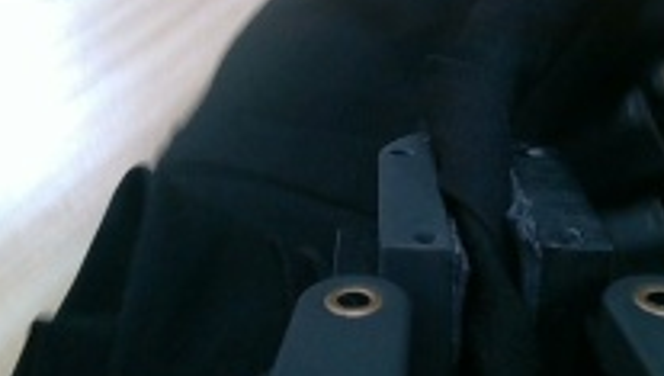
Is the garment at 437,4 more distant from the camera than 8cm?
1) Yes
2) No
-> 1
Which of these two is further from the camera: the surface at 133,1, the surface at 614,184?
1) the surface at 133,1
2) the surface at 614,184
-> 1
Length of the straight line joining the surface at 527,49 and the garment at 437,4?
1) 3.2cm
2) 1.5cm
-> 1
